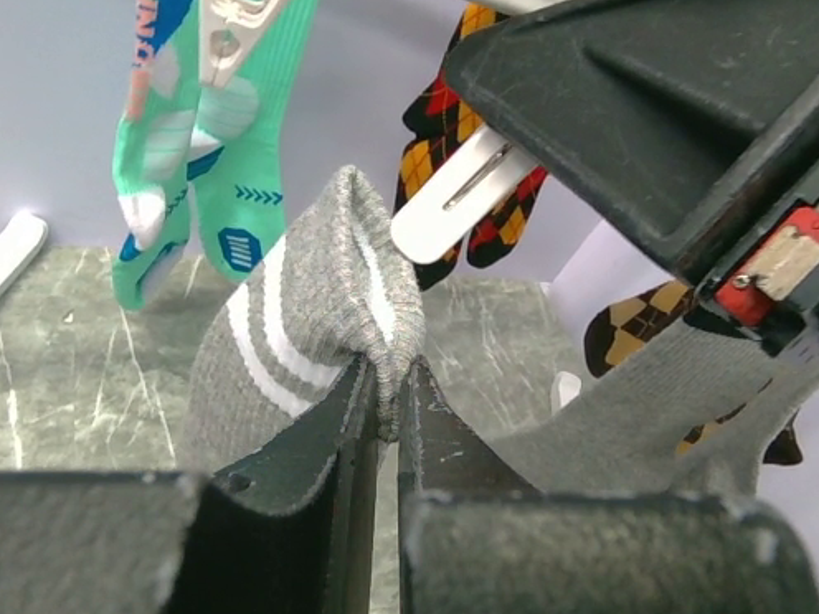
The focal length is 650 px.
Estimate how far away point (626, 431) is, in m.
0.314
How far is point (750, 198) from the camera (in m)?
0.095
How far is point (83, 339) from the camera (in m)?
0.569
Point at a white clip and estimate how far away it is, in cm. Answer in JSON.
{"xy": [486, 169], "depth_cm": 14.7}
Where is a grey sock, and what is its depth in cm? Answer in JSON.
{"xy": [332, 294], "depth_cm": 14.8}
